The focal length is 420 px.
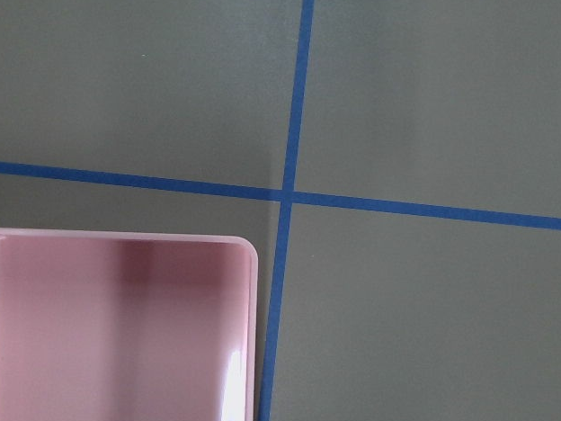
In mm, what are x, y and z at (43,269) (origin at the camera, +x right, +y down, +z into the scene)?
(-205, 51, 359)

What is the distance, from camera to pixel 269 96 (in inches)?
14.34

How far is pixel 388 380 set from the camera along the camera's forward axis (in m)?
0.363

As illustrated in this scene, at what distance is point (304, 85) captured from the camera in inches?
14.35

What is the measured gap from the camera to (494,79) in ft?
1.197

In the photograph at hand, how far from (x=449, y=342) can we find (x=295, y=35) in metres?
0.301

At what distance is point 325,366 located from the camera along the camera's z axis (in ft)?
1.191

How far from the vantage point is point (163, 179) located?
0.364 metres

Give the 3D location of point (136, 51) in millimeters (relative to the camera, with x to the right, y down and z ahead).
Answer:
(-127, -139, 364)

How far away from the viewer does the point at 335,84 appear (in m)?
0.365

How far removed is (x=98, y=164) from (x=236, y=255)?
0.145m

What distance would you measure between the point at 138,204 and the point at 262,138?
12.3cm

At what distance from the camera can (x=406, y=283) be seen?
36.4 cm

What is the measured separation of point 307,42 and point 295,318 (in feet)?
0.794

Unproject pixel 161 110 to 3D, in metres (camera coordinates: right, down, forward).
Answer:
(-0.104, -0.088, 0.364)

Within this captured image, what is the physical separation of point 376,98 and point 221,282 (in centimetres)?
21.0

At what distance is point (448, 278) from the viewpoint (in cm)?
36.4

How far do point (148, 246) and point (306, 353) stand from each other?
166mm
